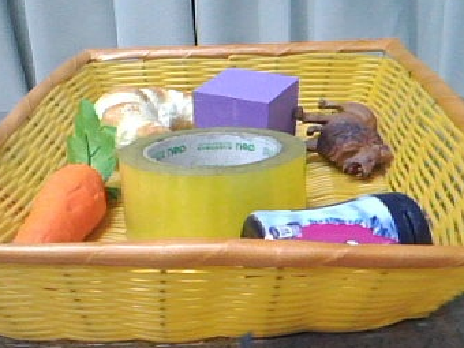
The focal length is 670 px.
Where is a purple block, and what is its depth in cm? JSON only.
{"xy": [246, 100], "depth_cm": 46.5}
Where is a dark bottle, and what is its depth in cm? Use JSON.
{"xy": [341, 220], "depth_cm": 29.9}
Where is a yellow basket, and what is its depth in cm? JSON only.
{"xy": [199, 284], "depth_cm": 26.3}
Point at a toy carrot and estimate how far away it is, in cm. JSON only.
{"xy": [68, 198], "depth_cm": 38.7}
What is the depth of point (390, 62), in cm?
56.2
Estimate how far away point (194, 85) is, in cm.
59.5
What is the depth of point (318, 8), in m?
0.699
